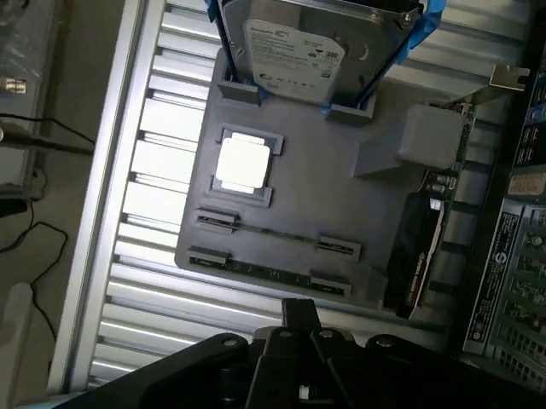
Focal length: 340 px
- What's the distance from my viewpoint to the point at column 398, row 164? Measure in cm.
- Looks like 18.6 centimeters.
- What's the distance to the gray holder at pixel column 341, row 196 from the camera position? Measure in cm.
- I'd estimate 30.4 centimeters.
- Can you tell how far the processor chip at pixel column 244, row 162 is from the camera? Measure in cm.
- About 29.0 centimeters from the camera.
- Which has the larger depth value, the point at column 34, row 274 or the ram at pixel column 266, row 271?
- I think the point at column 34, row 274.
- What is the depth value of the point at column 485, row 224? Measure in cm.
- Roughly 29.7 centimeters from the viewpoint.
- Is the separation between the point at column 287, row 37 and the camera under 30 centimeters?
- yes
